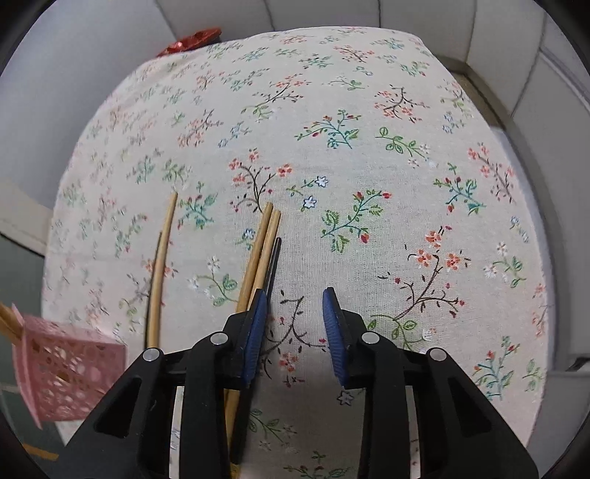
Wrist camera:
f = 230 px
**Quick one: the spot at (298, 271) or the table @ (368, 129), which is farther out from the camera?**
the table @ (368, 129)

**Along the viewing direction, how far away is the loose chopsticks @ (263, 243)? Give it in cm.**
about 14.5 cm

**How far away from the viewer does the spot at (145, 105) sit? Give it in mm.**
about 263 mm

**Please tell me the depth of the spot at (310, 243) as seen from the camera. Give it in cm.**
about 13.9 cm

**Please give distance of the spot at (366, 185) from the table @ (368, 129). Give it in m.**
about 0.056 m

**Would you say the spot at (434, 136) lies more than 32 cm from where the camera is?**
no

